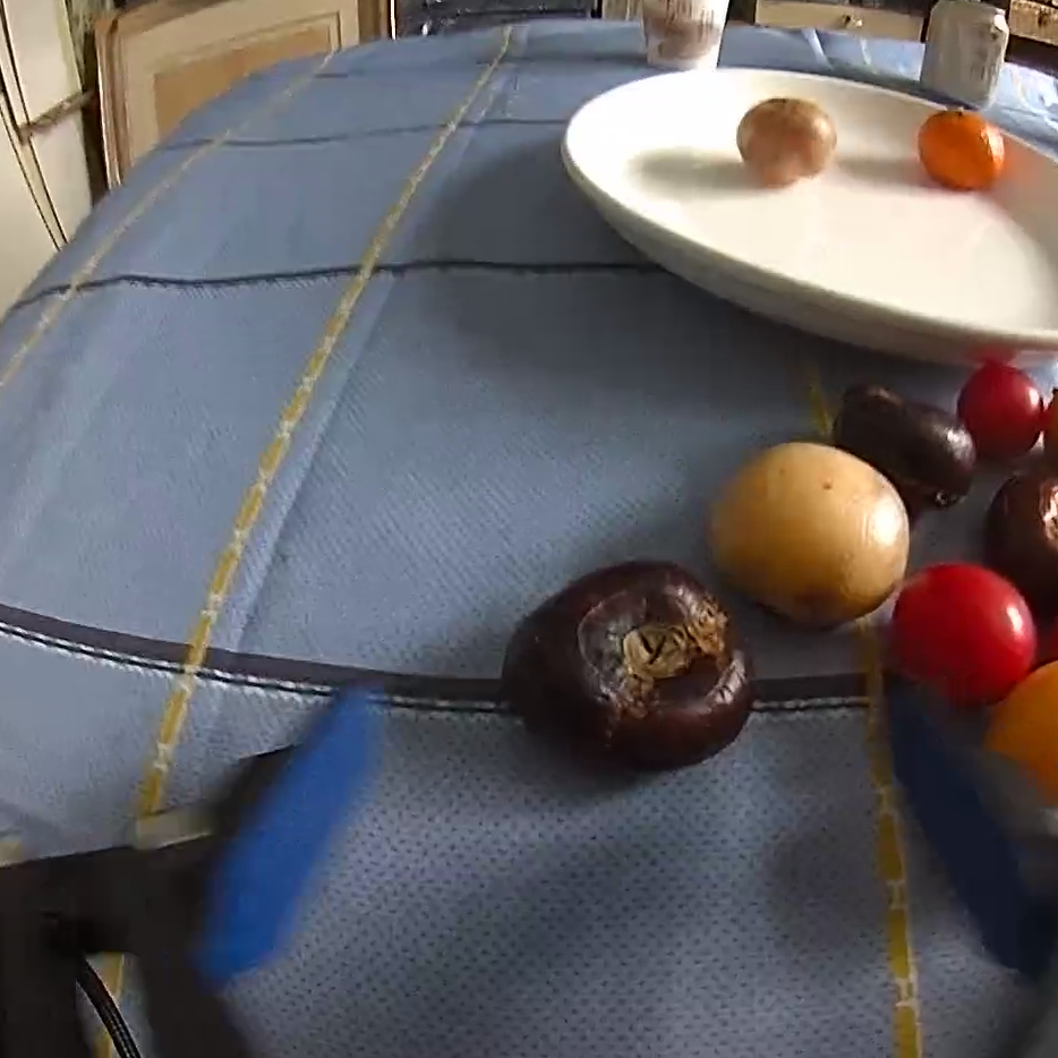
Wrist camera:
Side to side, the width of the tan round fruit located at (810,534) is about 4.3 cm.
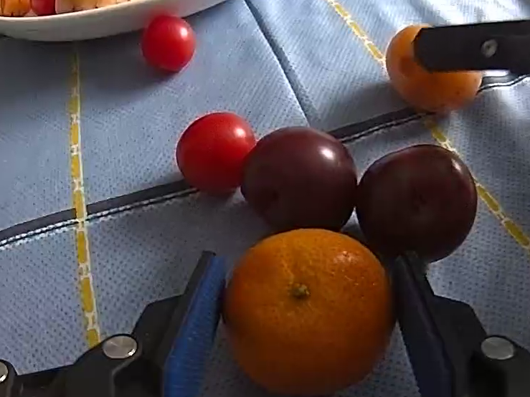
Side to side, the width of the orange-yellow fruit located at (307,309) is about 4.2 cm.
